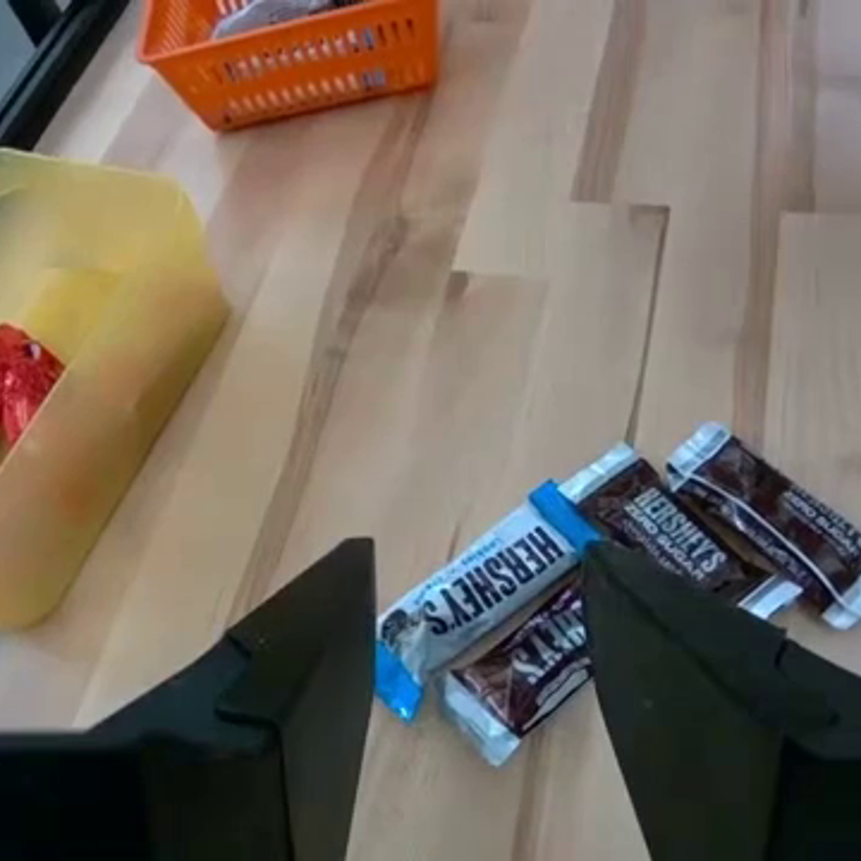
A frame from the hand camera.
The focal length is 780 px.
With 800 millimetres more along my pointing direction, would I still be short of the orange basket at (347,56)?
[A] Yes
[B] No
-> B
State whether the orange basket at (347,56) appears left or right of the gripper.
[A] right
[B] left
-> B
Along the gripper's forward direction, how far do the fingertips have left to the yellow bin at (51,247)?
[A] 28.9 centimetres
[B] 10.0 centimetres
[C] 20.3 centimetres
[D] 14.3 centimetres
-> A
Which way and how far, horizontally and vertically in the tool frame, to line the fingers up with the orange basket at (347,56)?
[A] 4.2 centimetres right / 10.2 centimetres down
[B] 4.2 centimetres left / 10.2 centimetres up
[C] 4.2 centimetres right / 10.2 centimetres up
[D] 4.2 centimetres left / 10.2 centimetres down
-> B
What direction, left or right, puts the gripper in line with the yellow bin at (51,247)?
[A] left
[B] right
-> A
